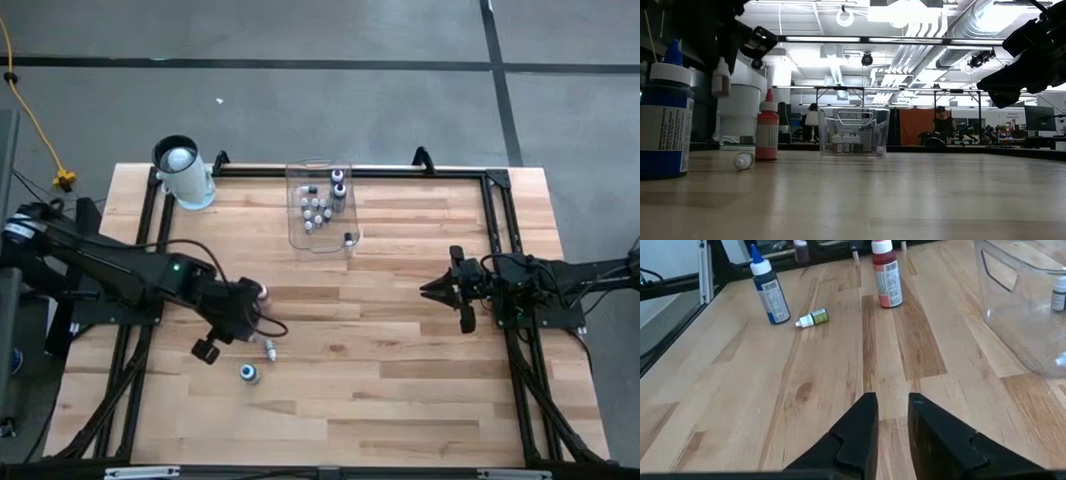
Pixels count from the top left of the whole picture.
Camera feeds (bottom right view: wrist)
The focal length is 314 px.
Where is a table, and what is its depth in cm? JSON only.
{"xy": [842, 380], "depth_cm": 34.3}
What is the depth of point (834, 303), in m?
0.522
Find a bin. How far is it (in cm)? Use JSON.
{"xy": [1034, 321], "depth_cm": 30.0}
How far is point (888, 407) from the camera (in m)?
0.297
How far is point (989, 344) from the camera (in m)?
0.345
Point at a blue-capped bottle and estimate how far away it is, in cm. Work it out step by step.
Pixel: (770, 291)
Edge pixels: (752, 243), (781, 323)
Span in pixels = √((781 − 752)² + (323 − 243)²) = 85 px
Physical span ≈ 12.2 cm
Depth = focal length × physical span / span in pixels = 314 × 12.2 / 85 = 45.1 cm
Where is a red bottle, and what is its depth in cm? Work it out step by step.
Pixel: (887, 269)
Edge pixels: (872, 266), (896, 262)
Span in pixels = √((896 − 872)² + (266 − 262)²) = 24 px
Physical span ≈ 3.4 cm
Depth = focal length × physical span / span in pixels = 314 × 3.4 / 24 = 44.5 cm
